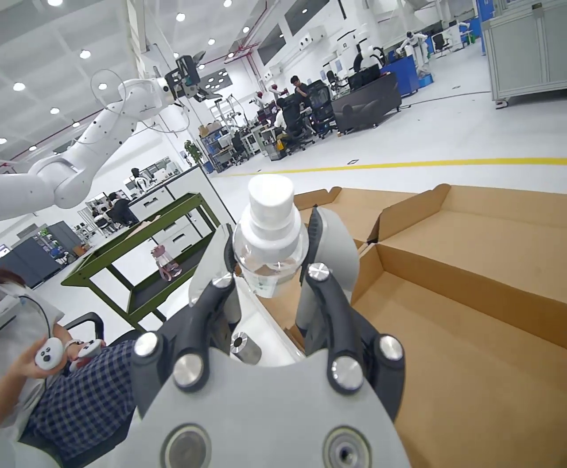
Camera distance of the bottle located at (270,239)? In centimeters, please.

9.2

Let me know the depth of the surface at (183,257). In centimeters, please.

143.4

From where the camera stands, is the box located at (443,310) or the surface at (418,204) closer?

box located at (443,310)

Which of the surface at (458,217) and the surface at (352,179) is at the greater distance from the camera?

surface at (352,179)

